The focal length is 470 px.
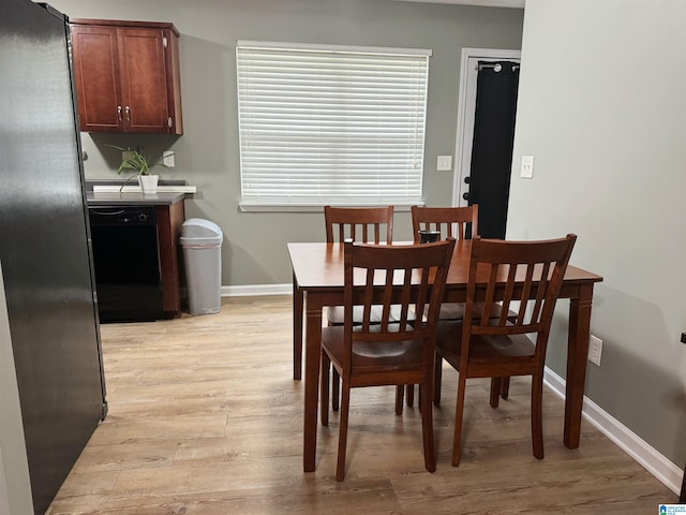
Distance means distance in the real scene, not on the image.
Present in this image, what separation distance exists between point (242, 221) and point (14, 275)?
106 inches

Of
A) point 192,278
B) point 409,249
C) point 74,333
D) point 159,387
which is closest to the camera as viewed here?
point 409,249

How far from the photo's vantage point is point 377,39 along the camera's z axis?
3979 millimetres

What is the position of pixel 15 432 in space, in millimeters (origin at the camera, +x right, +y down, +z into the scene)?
(-999, 535, 1425)

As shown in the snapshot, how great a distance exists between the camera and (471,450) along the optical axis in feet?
6.74

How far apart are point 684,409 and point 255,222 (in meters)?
3.28

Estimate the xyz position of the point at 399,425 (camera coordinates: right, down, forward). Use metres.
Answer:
(0.27, 0.80, 2.24)

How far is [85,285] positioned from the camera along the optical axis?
81.1 inches

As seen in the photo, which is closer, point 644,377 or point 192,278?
point 644,377

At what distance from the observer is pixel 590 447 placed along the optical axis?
2.09 meters

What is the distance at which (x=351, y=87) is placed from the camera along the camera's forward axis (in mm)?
4051

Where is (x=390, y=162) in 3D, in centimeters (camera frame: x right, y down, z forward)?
(44, -87, 426)

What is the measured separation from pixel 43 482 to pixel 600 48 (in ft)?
9.57

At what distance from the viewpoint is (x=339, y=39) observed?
393cm

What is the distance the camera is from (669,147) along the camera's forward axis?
183 centimetres

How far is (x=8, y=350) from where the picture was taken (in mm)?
1396

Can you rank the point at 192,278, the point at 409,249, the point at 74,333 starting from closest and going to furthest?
the point at 409,249, the point at 74,333, the point at 192,278

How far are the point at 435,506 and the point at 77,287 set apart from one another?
1.68 meters

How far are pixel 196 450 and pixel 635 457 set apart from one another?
6.22 ft

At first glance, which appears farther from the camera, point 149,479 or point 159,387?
point 159,387

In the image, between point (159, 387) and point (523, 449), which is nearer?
point (523, 449)

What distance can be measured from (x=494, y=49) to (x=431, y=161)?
1101 mm

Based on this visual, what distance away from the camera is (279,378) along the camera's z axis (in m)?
2.70
